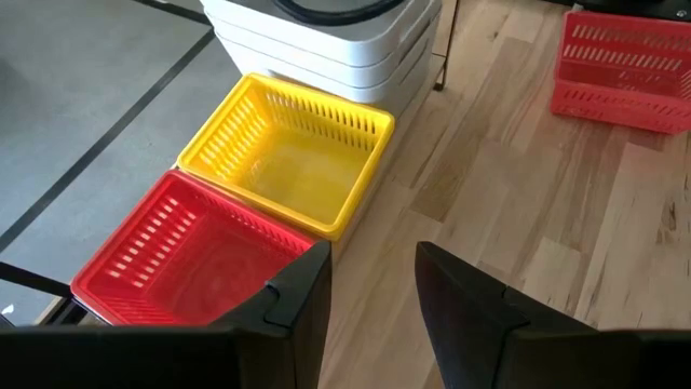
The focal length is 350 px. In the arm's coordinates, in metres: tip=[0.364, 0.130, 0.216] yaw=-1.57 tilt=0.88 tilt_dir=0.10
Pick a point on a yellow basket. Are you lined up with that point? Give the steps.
Yellow basket: pixel (286, 146)
Going straight down, the gripper lands at: (395, 350)
Error right in the picture: about -0.107 m
Error up in the picture: about 0.212 m
Picture right, in the arm's axes = (cos(yaw), sin(yaw)) = (cos(-1.57), sin(-1.57)) = (0.001, -1.000)
Picture up, in the arm's axes = (-sin(yaw), cos(yaw)) = (1.000, 0.001)
Move = error right * picture right + error up * picture up = -0.107 * (0.001, -1.000) + 0.212 * (1.000, 0.001) = (0.212, 0.107) m
New position = tip + move = (0.364, 0.130) + (0.212, 0.107) = (0.576, 0.237) m
Distance to move = sqrt(0.212^2 + 0.107^2) = 0.237 m
Lined up (within 0.02 m)? 0.237 >= 0.02, so no
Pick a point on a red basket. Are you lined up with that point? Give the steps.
Red basket: pixel (192, 253)
Going straight down, the gripper lands at: (395, 350)
Error right in the picture: about -0.197 m
Error up in the picture: about 0.091 m
Picture right, in the arm's axes = (cos(yaw), sin(yaw)) = (cos(-1.57), sin(-1.57)) = (0.001, -1.000)
Picture up, in the arm's axes = (-sin(yaw), cos(yaw)) = (1.000, 0.001)
Move = error right * picture right + error up * picture up = -0.197 * (0.001, -1.000) + 0.091 * (1.000, 0.001) = (0.091, 0.197) m
New position = tip + move = (0.364, 0.130) + (0.091, 0.197) = (0.455, 0.327) m
Distance to move = sqrt(0.091^2 + 0.197^2) = 0.217 m
Lined up (within 0.02 m)? 0.217 >= 0.02, so no
